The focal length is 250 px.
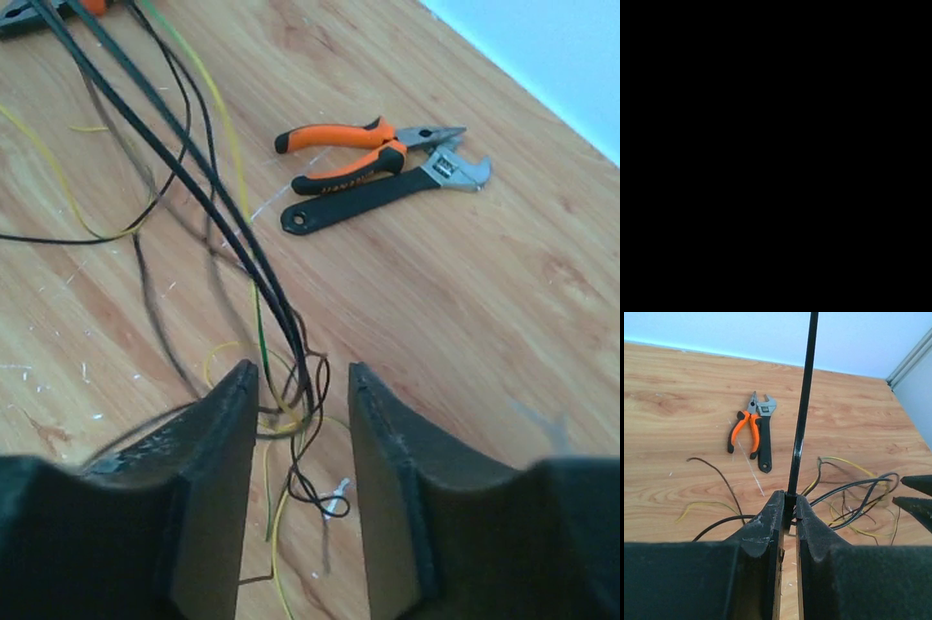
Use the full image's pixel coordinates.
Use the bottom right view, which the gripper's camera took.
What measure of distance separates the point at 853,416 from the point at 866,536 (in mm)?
319

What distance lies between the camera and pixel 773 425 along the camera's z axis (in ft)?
1.683

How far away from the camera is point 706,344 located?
22.00 inches

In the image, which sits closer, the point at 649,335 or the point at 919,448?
the point at 649,335

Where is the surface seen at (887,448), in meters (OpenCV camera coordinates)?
(0.279, -0.045, 0.621)

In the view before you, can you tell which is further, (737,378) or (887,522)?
(737,378)

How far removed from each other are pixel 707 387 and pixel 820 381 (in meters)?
0.312

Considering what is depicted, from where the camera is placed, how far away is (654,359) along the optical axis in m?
0.493

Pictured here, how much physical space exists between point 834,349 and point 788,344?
14.0 centimetres

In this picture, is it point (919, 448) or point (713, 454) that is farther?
point (919, 448)

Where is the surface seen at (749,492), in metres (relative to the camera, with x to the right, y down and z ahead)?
(-0.046, 0.042, 0.413)

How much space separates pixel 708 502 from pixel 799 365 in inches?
18.74

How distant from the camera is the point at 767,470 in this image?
1.453 ft

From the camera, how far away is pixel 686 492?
37.5 cm

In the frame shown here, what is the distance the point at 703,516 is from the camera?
0.365 meters

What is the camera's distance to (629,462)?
14.48 inches

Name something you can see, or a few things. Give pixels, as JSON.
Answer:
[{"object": "zip tie", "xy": [803, 408]}]

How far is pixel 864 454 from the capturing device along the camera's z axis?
0.573 meters
